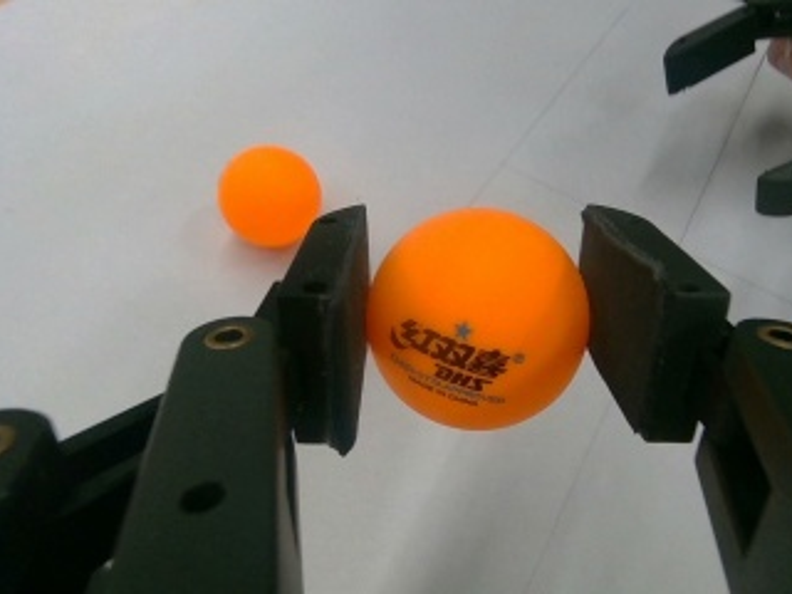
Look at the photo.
Query: For a two-finger grasp, how wide is the orange ball located at <268, 184>, in cm? Number only.
Result: 3.8
Query: Estimate the camera's range to the orange ball located at <268, 184>. (in cm) Number only.
Result: 20.0
